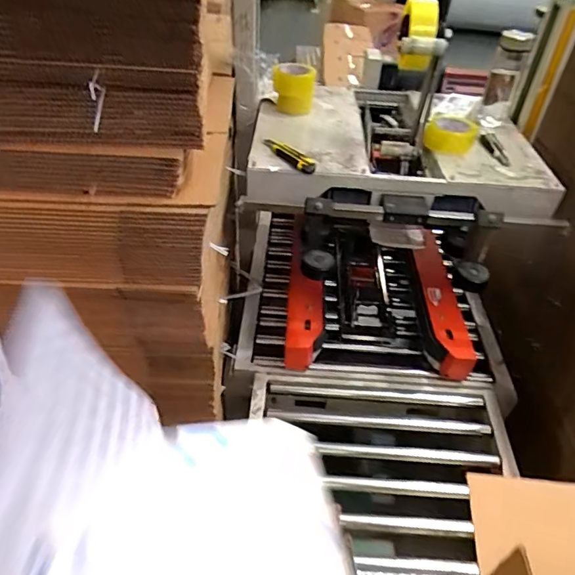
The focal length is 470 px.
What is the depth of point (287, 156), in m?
1.067
